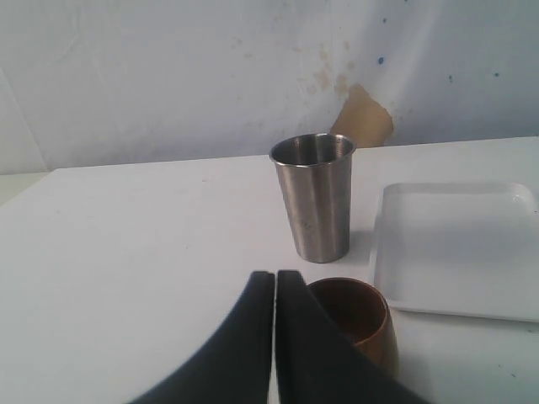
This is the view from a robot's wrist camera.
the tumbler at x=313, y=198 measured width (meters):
0.066
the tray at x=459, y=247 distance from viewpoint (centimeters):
42.3
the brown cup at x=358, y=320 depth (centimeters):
29.4
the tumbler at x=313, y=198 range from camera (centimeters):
38.3
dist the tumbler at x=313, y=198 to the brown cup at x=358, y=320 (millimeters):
123
